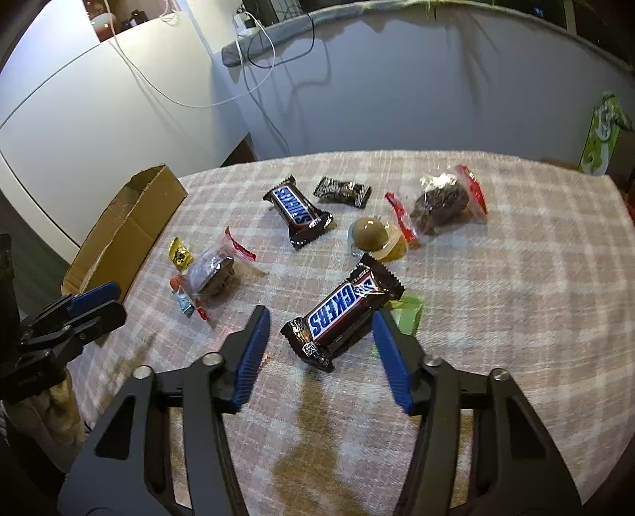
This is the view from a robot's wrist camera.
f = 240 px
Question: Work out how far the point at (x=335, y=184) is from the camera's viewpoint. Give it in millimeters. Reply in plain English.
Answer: From the viewpoint of this photo, the point at (x=335, y=184) is 232 millimeters away.

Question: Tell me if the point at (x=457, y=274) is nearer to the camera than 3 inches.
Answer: No

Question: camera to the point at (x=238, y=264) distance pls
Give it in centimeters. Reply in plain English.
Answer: The camera is separated from the point at (x=238, y=264) by 22.2 centimeters.

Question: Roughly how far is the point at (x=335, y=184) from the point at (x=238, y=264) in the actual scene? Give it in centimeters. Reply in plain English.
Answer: The straight-line distance between the point at (x=335, y=184) and the point at (x=238, y=264) is 12.0 centimeters.

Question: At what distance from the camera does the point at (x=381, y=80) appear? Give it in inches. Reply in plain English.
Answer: The z-distance from the camera to the point at (x=381, y=80) is 19.9 inches.

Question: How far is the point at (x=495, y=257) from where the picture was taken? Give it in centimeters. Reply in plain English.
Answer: Seen from the camera, the point at (x=495, y=257) lies at a depth of 15.0 centimeters.

